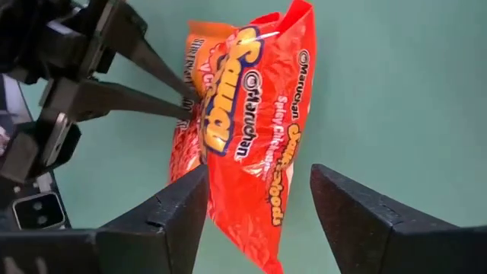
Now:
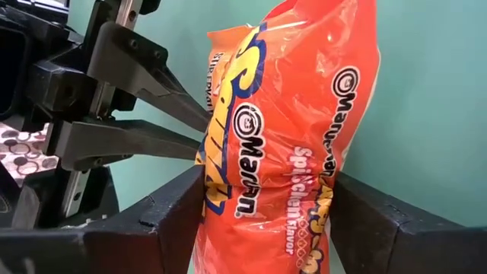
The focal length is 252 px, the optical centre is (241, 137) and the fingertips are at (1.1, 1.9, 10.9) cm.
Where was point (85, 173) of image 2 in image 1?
[67, 126]
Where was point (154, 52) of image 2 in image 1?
[141, 27]
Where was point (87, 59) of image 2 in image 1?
[91, 26]
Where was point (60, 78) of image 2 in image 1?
[72, 39]
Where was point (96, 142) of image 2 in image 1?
[96, 99]
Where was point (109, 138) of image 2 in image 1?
[109, 96]
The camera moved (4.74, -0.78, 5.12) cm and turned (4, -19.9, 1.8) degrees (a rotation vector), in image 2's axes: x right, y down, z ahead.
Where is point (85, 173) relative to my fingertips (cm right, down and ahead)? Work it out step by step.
Match in image 1: (67, 126)
Lens distortion: small
Without the rotation = (67, 126) rotated by (-4, 19.9, -1.8) degrees = (175, 147)
Shift in x = 175 - 85 = 90 px
Pixels from centre = 175 - 241 = -66 px
Depth = (focal length * move right - pixels from centre * move ahead) / shift = (252 * 4.74 - (-66) * 5.12) / 90 = (1194.48 - (-337.92)) / 90 = 1532.4 / 90 = 17.0 cm
Right of the camera = (x - centre x) * depth / focal length = (85 - 241) * 17.0 / 252 = -10.5 cm
Down from the camera = (y - centre y) * depth / focal length = (173 - 137) * 17.0 / 252 = 2.4 cm
From the fingertips = (right, down, depth) - fingertips = (-10.5, 2.4, 17.0) - (1.1, 1.9, 10.9) = (-11.6, 0.5, 6.1) cm
Between the fingers? no
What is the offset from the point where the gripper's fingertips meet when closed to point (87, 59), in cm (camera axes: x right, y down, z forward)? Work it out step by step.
Match in image 1: (91, 26)
Lens distortion: small
Without the rotation = (91, 26) rotated by (-4, 19.9, -1.8) degrees = (192, 62)
Shift in x = 192 - 87 = 105 px
Pixels from centre = 192 - 241 = -49 px
Depth = (focal length * move right - pixels from centre * move ahead) / shift = (252 * 4.74 - (-49) * 5.12) / 105 = (1194.48 - (-250.88)) / 105 = 1445.36 / 105 = 13.8 cm
Right of the camera = (x - centre x) * depth / focal length = (87 - 241) * 13.8 / 252 = -8.4 cm
Down from the camera = (y - centre y) * depth / focal length = (59 - 137) * 13.8 / 252 = -4.3 cm
From the fingertips = (right, down, depth) - fingertips = (-8.4, -4.3, 13.8) - (1.1, 1.9, 10.9) = (-9.5, -6.2, 2.9) cm
Between the fingers? no
